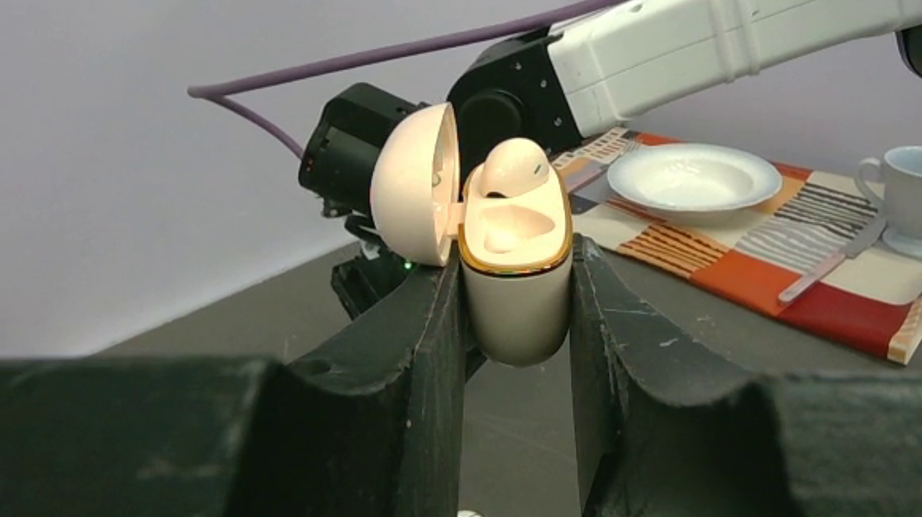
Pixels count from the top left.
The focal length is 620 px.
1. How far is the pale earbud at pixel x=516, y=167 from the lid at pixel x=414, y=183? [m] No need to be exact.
0.03 m
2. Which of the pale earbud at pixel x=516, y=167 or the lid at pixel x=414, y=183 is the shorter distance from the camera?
the lid
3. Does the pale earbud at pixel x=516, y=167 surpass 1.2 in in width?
no
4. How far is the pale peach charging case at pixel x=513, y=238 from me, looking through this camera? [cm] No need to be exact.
12 cm
